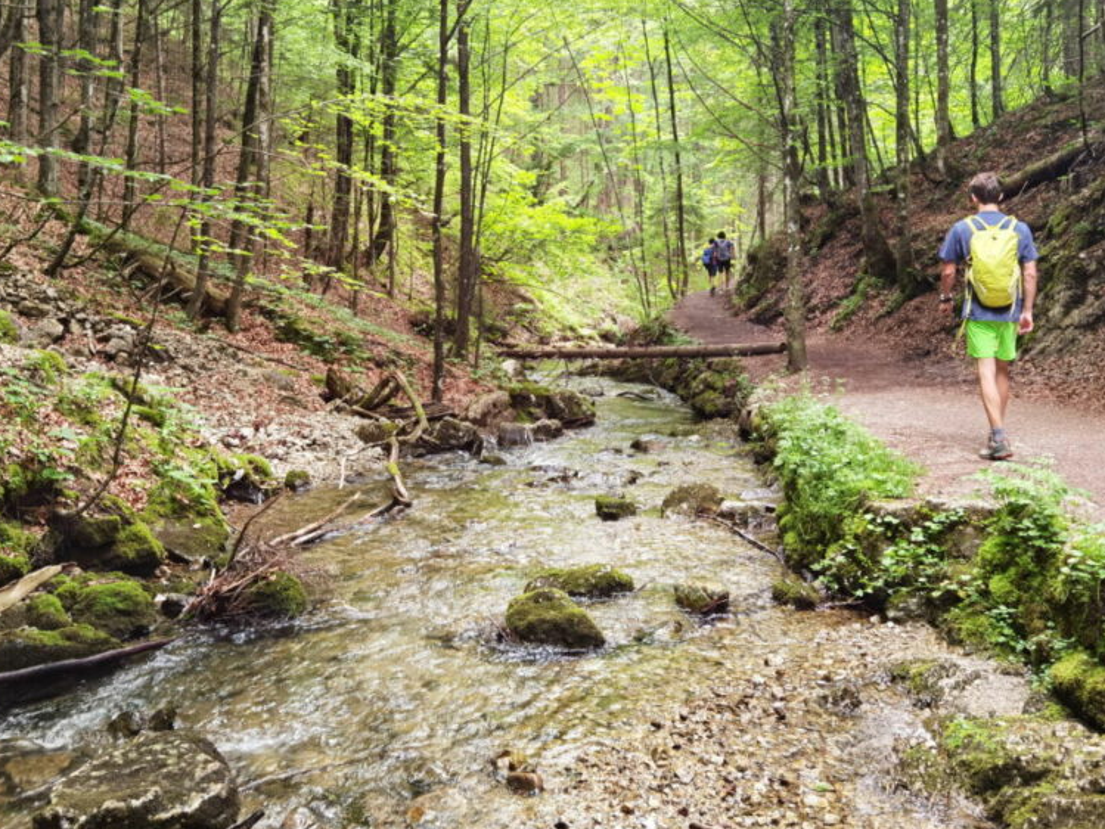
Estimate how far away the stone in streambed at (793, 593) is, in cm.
630.1
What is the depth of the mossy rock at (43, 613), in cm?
578.5
